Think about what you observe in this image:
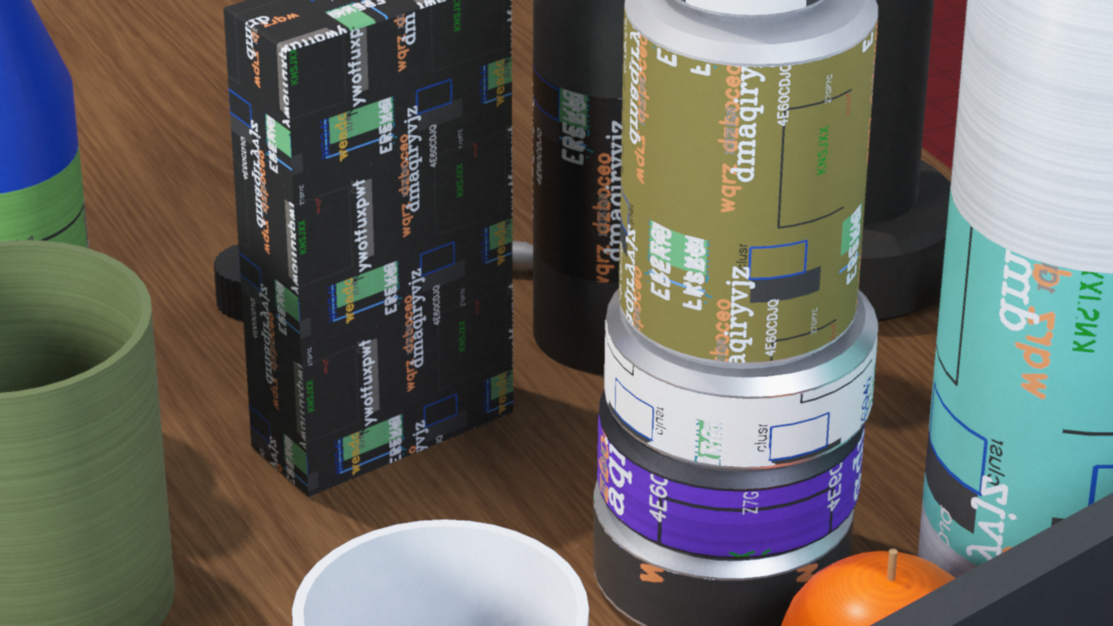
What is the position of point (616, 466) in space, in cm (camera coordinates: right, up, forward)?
(1.9, -4.8, 91.4)

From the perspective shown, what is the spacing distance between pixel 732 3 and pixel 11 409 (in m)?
0.24

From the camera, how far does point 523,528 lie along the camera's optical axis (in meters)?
0.98

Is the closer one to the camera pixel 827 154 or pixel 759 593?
pixel 827 154

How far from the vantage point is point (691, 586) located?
0.92 metres

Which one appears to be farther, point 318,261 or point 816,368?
point 318,261

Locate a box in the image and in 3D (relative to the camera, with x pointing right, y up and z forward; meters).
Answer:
(371, 226), at (-0.061, 0.029, 0.960)

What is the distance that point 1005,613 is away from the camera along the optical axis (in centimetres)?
76.6

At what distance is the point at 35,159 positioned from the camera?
3.103 ft

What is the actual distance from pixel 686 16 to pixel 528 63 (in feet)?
1.44

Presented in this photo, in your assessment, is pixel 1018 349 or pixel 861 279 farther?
pixel 861 279

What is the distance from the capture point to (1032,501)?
0.88 meters

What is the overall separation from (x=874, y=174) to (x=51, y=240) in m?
0.31

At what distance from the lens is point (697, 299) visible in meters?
0.86

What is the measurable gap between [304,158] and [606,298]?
159 millimetres

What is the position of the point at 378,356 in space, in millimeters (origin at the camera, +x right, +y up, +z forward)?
(-61, -15, 989)

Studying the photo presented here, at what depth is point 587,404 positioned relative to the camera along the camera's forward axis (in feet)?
3.44

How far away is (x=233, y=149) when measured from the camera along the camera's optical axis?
958 millimetres
